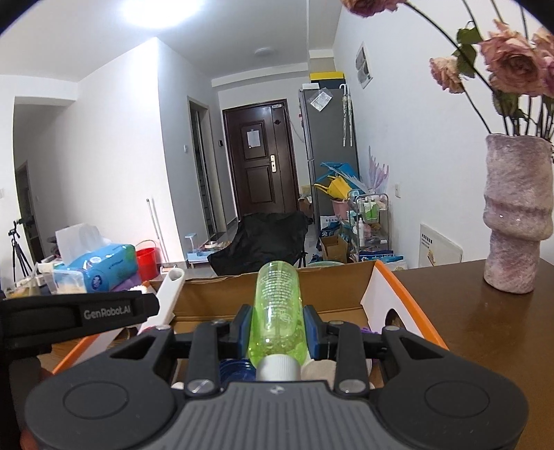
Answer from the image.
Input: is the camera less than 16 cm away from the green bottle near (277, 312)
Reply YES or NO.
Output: YES
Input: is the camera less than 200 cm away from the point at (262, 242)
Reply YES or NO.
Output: YES
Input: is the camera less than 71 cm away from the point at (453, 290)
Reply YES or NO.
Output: YES
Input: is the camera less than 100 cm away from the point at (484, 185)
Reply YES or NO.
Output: YES
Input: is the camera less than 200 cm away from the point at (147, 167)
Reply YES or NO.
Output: NO
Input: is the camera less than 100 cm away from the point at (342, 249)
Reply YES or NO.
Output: NO
